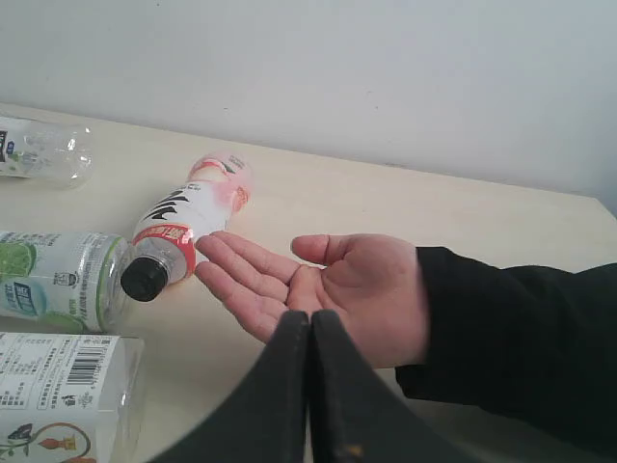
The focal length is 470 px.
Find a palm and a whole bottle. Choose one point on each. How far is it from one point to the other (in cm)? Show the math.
Palm: at (369, 282), depth ~ 26.3 cm
Whole bottle: at (41, 149), depth ~ 48.1 cm
Gap in the image plane ~ 31.7 cm
Depth gap = 48.1 - 26.3 = 21.8 cm
Total distance = sqrt(gap in the image plane**2 + depth gap**2) = sqrt(31.7**2 + 21.8**2) = 38.5 cm
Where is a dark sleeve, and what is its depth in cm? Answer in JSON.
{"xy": [523, 344], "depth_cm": 23.8}
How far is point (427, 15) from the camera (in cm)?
56.2
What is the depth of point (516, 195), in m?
0.656
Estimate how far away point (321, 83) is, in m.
0.615
